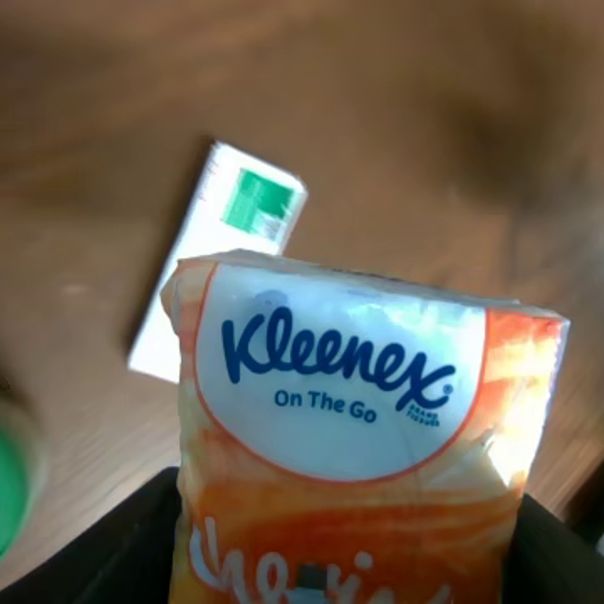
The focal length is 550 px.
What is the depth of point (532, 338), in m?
0.068
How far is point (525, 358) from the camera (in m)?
0.068
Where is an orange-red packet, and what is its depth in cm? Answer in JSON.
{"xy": [366, 380], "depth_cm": 6.7}
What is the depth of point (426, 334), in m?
0.067
